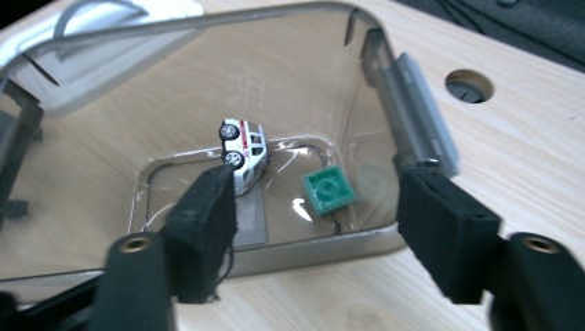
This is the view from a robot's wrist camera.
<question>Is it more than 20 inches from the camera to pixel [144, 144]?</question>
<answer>no</answer>
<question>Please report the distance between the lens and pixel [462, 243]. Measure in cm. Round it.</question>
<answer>Roughly 7 centimetres from the viewpoint.</answer>
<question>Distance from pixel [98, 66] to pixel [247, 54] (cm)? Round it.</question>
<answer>Somewhere around 11 centimetres.</answer>
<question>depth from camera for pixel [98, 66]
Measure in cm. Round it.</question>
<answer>Pixel [98, 66] sits about 21 centimetres away.</answer>
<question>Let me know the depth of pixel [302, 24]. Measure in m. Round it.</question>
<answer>0.20 metres from the camera.</answer>
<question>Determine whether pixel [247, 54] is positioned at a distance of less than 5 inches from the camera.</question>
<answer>no</answer>
